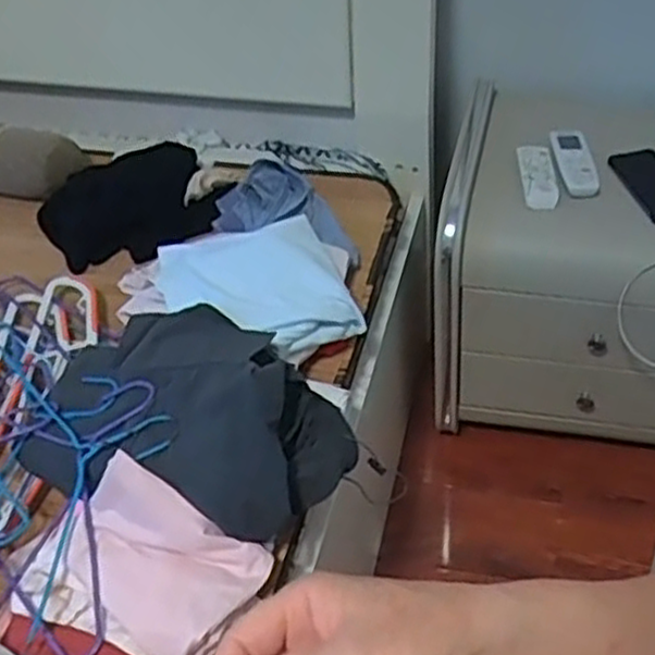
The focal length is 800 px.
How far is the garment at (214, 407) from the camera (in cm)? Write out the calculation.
Opposite edges: (66, 364), (327, 496)
Actual size ≈ 30.0 cm
Size in pixels = √((327 - 66)² + (496 - 364)²) = 292 px
Depth = focal length · actual size / size in pixels = 800 · 30.0 / 292 = 82.2 cm
